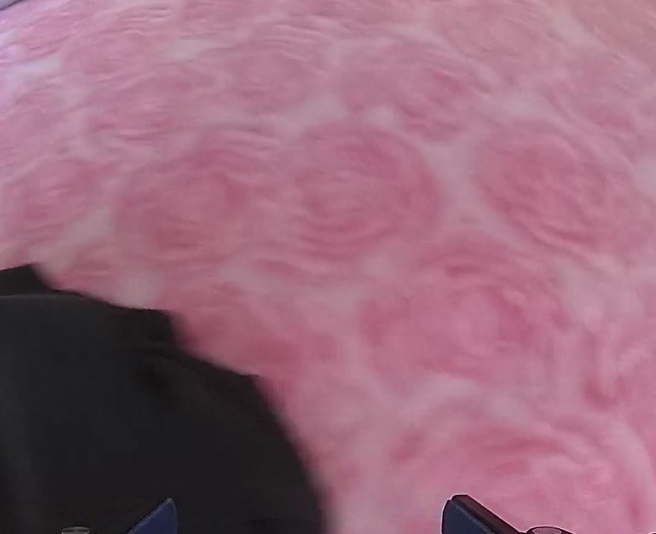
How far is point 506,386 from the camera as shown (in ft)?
0.88

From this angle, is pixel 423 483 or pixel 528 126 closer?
pixel 423 483

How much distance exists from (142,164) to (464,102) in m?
0.24

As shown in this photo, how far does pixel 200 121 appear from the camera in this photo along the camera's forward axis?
0.40 meters

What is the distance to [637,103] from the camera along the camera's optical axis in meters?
0.39

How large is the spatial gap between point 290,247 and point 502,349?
0.14m

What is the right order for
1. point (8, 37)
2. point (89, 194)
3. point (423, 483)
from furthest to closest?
1. point (8, 37)
2. point (89, 194)
3. point (423, 483)

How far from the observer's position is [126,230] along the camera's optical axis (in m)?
0.34

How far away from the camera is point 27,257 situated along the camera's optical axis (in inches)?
13.47

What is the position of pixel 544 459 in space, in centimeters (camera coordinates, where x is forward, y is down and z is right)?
(24.4, 9.2, 11.1)

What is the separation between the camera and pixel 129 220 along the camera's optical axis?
0.35 m

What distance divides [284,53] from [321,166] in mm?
145

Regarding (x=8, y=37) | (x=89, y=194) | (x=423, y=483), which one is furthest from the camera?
(x=8, y=37)

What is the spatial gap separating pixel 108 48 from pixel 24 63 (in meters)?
0.11

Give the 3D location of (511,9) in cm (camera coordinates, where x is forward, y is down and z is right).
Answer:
(46.6, -26.1, 17.9)

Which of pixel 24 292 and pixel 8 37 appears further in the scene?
pixel 8 37

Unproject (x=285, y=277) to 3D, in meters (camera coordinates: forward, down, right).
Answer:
(0.312, 0.006, -0.024)

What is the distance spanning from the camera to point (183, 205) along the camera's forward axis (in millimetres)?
350

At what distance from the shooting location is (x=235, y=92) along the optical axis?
1.353 ft

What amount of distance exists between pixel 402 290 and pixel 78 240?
0.22 metres

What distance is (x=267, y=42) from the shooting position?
0.45 m

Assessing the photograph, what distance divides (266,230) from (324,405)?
0.12m
